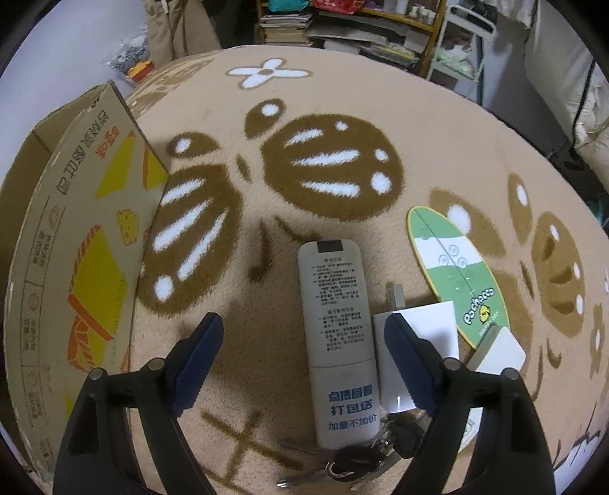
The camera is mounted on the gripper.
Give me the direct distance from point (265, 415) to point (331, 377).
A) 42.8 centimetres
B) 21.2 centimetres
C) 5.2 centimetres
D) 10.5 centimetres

C)

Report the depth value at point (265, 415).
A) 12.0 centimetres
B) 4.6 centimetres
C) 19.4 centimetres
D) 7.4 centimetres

A)

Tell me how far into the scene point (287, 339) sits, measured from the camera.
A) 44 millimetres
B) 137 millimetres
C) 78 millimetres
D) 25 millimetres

B)

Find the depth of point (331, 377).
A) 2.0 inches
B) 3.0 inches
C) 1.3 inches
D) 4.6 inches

D)

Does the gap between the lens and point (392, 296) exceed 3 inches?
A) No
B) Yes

B)

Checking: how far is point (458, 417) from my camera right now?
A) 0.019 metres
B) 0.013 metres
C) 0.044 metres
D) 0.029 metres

C)

